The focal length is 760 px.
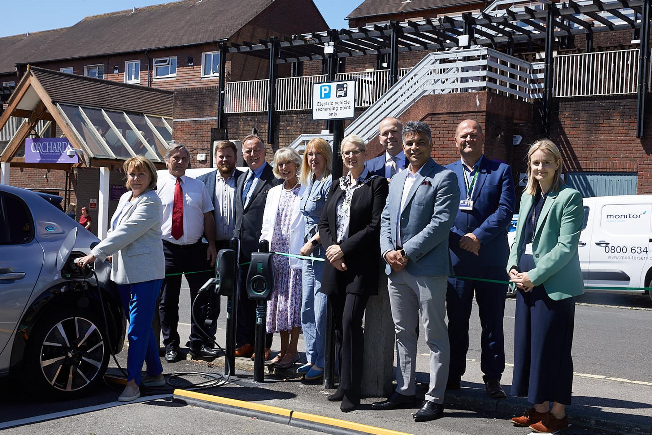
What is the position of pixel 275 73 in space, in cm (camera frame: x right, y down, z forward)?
(-186, -530, 2786)

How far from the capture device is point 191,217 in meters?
7.47

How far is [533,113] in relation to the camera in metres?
20.8

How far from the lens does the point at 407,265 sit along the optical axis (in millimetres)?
5550

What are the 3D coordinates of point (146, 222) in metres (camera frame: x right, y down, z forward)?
(-1.41, 0.04, 5.97)

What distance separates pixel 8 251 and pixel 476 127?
3.75m

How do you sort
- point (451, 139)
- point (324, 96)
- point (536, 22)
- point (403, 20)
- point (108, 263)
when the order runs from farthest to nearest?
point (403, 20) → point (536, 22) → point (451, 139) → point (324, 96) → point (108, 263)

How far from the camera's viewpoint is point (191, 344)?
768cm

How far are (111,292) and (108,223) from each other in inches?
884

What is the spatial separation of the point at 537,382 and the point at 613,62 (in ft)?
54.9

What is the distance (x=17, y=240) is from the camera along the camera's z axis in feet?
18.9

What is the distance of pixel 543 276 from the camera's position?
5.10 metres

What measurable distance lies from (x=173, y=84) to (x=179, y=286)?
111ft

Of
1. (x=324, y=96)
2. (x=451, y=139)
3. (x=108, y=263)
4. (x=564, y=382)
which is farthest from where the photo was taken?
(x=451, y=139)

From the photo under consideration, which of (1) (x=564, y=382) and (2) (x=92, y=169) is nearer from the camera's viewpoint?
(1) (x=564, y=382)

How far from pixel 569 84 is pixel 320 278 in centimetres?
1602

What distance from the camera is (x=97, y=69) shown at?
143ft

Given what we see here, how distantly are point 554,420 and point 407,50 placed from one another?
2427 centimetres

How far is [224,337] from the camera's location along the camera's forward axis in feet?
30.4

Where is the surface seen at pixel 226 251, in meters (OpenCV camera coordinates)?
(-0.86, 0.29, 6.53)

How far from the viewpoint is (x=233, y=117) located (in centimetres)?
2937

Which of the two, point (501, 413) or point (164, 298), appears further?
point (164, 298)
